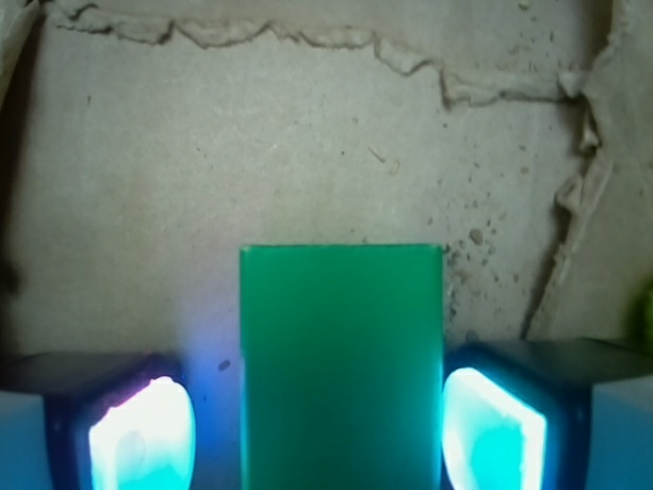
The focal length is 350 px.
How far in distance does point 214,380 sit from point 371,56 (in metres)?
0.07

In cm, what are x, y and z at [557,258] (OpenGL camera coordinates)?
(4.5, -0.3, -6.8)

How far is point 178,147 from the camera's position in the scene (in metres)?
0.06

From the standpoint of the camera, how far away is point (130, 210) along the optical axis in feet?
0.20

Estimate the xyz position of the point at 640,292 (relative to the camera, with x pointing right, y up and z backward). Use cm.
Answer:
(6.4, -0.9, -6.8)

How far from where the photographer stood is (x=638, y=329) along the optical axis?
0.226ft

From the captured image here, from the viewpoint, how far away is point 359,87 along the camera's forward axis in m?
0.07

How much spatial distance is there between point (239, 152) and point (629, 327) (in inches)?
3.33

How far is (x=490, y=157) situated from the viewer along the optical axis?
0.07 metres

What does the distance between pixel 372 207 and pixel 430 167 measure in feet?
0.04

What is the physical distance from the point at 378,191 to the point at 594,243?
0.143ft

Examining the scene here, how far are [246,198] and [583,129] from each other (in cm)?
6.7

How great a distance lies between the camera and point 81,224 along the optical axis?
0.06m

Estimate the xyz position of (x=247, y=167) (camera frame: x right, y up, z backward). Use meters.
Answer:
(-0.014, 0.014, -0.064)

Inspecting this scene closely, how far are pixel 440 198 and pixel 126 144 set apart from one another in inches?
2.34

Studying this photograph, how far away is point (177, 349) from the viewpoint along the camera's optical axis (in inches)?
2.53

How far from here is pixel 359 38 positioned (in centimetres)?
6.5

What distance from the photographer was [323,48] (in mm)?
65
